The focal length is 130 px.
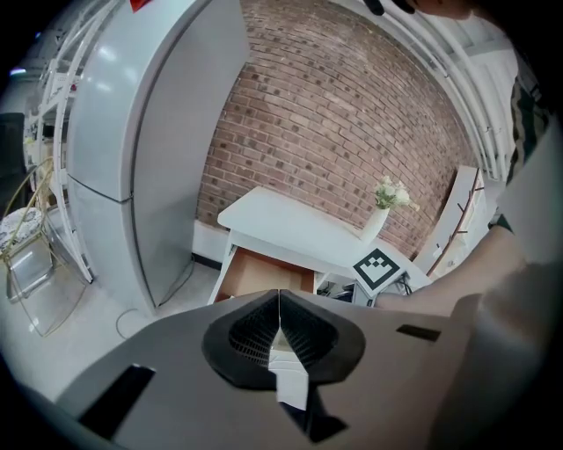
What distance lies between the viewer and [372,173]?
786 mm

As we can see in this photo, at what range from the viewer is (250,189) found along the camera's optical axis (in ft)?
2.713

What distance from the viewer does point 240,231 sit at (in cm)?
27.2

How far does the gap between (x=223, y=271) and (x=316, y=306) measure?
13.26 inches

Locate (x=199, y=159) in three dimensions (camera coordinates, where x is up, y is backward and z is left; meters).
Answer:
(0.353, -0.609, 0.425)

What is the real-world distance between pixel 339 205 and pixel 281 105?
73.9 centimetres

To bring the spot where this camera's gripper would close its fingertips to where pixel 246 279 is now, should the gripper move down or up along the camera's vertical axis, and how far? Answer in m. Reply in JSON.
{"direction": "down", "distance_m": 0.143}

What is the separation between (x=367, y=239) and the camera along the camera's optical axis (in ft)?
1.898

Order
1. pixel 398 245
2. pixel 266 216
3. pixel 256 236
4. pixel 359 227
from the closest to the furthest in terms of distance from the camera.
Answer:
1. pixel 256 236
2. pixel 266 216
3. pixel 359 227
4. pixel 398 245

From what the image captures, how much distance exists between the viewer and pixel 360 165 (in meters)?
0.767

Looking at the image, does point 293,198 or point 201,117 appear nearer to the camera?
point 201,117

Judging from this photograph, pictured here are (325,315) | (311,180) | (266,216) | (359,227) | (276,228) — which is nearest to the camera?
(325,315)

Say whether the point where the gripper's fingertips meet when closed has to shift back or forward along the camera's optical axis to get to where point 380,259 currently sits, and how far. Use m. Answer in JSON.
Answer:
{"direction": "forward", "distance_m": 0.064}

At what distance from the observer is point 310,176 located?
799 millimetres

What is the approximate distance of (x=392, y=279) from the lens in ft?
0.470

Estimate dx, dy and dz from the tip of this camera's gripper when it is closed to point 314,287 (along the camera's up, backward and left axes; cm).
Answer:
(-15.3, -29.1, -11.0)

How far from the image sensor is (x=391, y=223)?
0.941 metres

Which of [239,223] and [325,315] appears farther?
[239,223]

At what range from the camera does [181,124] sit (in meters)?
0.356

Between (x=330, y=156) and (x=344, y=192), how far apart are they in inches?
10.32

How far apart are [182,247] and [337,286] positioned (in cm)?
119.0

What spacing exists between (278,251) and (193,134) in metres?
0.614

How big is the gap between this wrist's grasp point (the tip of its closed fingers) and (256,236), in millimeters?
178

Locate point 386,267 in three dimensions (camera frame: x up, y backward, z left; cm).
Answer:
(-6.4, -16.0, -16.1)

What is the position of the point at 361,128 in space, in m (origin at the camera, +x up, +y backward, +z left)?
(0.629, -0.666, -0.546)

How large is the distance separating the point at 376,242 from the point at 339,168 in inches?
21.69

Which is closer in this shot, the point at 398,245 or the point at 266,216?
the point at 266,216
